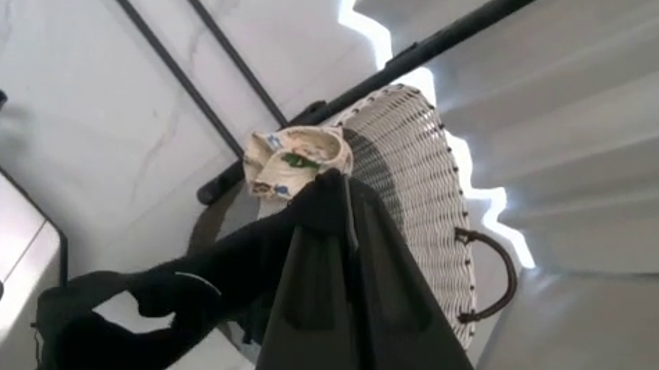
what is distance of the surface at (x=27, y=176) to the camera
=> Somewhere near 772 millimetres.
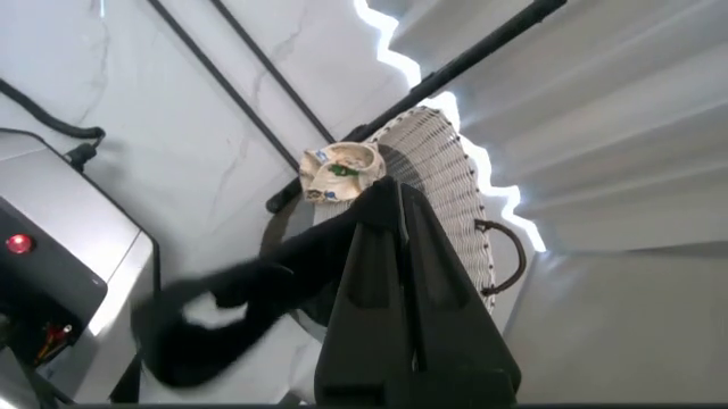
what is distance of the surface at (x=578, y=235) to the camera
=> Somewhere near 1360 millimetres.
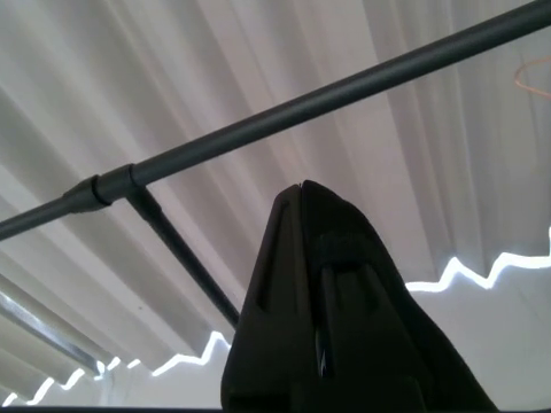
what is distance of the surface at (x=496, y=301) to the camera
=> Somewhere near 1245 millimetres.
